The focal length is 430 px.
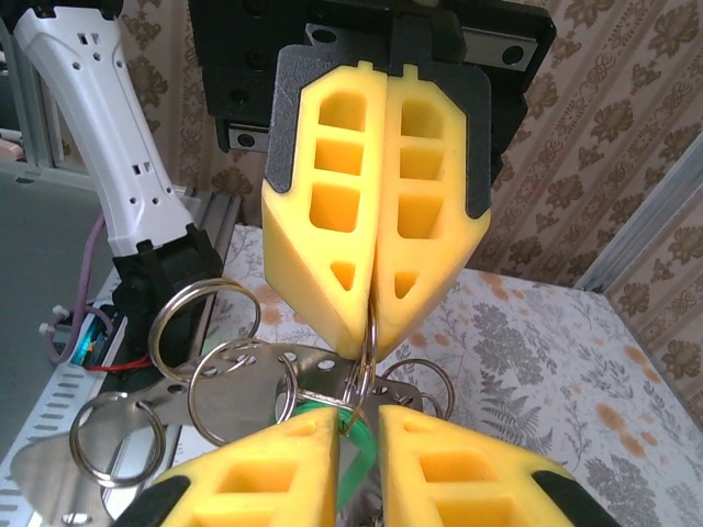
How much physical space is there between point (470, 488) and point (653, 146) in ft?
2.75

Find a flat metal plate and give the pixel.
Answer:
(238, 410)

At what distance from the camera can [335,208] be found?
9.6 cm

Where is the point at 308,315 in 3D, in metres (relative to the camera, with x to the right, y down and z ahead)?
(-0.011, 0.012, 0.101)

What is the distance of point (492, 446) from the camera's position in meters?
0.07

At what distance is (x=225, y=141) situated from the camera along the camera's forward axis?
0.15m

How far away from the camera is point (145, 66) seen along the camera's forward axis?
1.927 feet

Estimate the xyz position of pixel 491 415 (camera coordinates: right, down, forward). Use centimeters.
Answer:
(17.0, 18.9, 53.0)

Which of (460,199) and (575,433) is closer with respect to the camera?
(460,199)

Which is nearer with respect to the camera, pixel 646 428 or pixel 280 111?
pixel 280 111

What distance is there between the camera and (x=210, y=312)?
1.728 feet

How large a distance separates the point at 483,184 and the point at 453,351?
52.8 cm

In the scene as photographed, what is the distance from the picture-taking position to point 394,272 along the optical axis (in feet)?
0.30

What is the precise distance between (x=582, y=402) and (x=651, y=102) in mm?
473

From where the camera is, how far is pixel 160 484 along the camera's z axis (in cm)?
6.3

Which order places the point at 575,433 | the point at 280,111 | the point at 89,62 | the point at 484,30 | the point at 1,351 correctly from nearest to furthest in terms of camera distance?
the point at 280,111 → the point at 484,30 → the point at 89,62 → the point at 1,351 → the point at 575,433

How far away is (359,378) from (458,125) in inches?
2.49

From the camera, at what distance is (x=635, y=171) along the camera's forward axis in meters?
0.74
